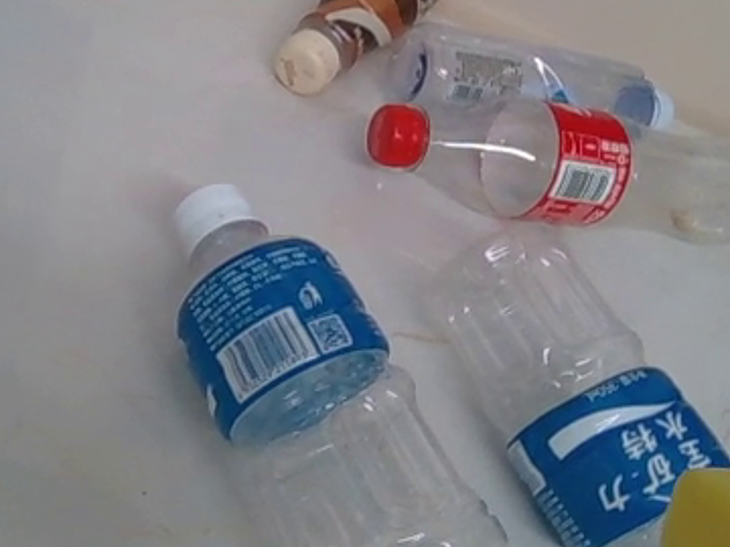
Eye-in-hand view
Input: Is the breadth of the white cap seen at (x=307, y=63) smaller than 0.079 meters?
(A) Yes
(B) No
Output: (A)
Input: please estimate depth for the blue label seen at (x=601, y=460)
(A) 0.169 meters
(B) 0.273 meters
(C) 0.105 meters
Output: (B)
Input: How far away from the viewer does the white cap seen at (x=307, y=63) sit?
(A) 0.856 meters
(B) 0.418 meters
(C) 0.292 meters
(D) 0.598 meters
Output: (B)
